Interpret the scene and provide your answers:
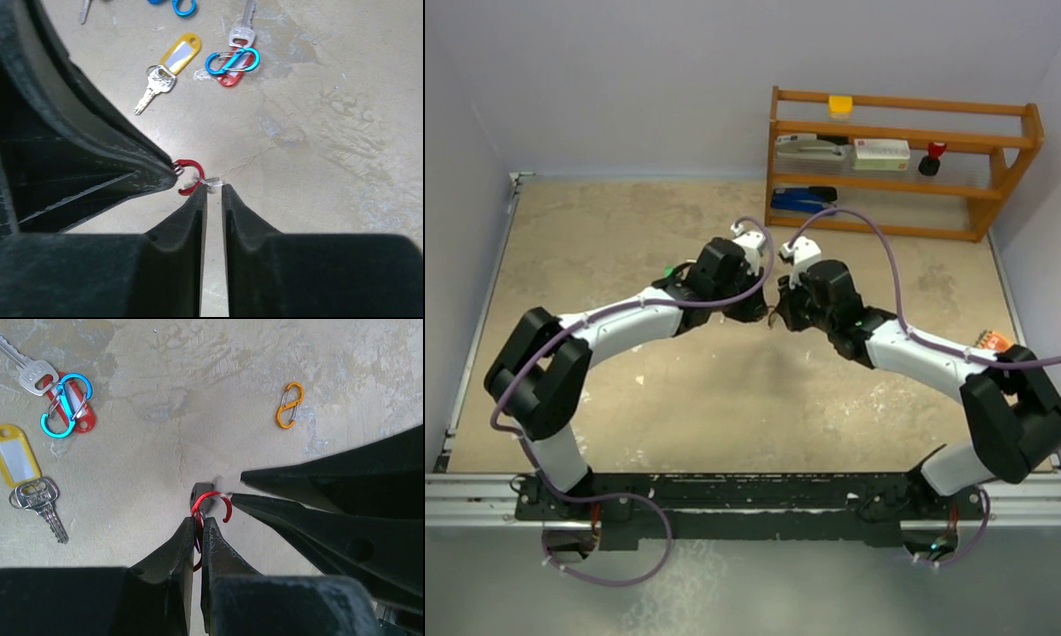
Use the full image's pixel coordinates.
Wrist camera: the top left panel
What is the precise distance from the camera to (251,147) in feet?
0.788

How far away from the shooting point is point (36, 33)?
64mm

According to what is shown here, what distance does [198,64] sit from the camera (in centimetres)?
25.3

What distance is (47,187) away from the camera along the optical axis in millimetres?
99

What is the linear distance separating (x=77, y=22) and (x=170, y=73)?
4.76 inches

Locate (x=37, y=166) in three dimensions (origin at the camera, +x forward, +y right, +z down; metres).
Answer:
(0.092, -0.064, 0.001)

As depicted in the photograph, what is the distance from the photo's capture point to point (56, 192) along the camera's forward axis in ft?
0.332

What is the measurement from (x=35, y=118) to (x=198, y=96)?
0.188 metres

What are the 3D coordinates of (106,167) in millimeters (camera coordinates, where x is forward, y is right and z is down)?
(112, -47, 2)

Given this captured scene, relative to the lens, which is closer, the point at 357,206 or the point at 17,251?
the point at 17,251

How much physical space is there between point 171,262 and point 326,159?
215 millimetres

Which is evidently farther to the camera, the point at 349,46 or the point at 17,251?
the point at 349,46

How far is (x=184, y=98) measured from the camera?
25.1 cm

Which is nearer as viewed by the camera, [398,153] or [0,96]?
[0,96]

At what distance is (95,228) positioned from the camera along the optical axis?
0.250 m

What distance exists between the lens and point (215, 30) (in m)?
0.254

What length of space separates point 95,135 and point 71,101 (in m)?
0.013
